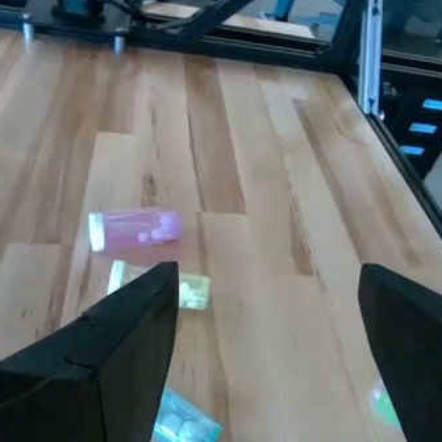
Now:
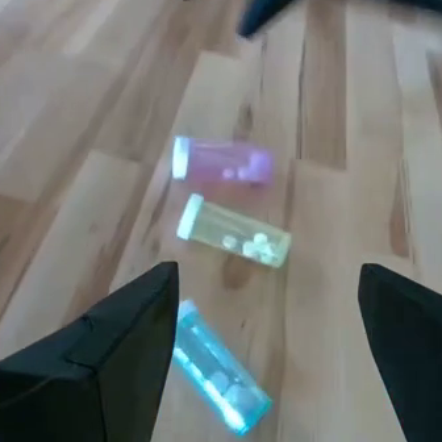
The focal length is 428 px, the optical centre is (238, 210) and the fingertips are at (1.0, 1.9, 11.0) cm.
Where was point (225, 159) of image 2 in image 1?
[138, 225]
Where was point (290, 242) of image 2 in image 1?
[210, 284]
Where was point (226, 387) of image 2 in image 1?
[180, 425]
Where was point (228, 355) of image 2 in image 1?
[176, 397]
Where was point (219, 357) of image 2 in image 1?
[168, 401]
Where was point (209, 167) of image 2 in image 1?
[125, 235]
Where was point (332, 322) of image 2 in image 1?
[261, 345]
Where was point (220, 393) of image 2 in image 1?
[174, 433]
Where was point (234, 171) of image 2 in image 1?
[148, 233]
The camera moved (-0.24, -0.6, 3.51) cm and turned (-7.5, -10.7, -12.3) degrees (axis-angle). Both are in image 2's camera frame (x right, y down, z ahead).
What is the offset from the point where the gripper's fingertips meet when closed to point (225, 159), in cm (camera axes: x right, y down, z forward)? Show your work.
In image 1: (138, 225)
Lens distortion: small
Without the rotation = (138, 225) rotated by (7.5, 10.7, 12.3) degrees = (224, 157)
Parallax in y = 157 − 159 = -2 px, too small to triangulate
Depth by eye ≈ 27.6 cm
Right of the camera = (x − centre x) × depth / focal length = (225 − 238) × 27.6 / 428 = -0.8 cm
Down from the camera = (y − centre y) × depth / focal length = (159 − 210) × 27.6 / 428 = -3.3 cm
Offset = (right, down, depth) − fingertips = (-0.8, -3.3, 27.6) − (1.0, 1.9, 11.0) = (-1.8, -5.2, 16.6) cm
Between the fingers? no
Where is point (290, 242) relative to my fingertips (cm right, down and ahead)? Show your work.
In image 1: (210, 284)
Lens distortion: small
Without the rotation = (210, 284) rotated by (7.5, 10.7, 12.3) degrees = (281, 229)
Parallax in y = 229 − 242 = -13 px
Pixels from centre = 229 − 210 = 19 px
Depth = (focal length × move down − pixels from centre × move ahead) / parallax = (428 × (-0.6) − 19 × 3.51) / (-13) = (-256.8 − 66.69) / (-13) = -323.49 / (-13) = 24.9 cm
Right of the camera = (x − centre x) × depth / focal length = (290 − 238) × 24.9 / 428 = 3.0 cm
Down from the camera = (y − centre y) × depth / focal length = (242 − 210) × 24.9 / 428 = 1.9 cm
Offset = (right, down, depth) − fingertips = (3.0, 1.9, 24.9) − (1.0, 1.9, 11.0) = (2.0, 0.0, 13.9) cm
Between the fingers? no
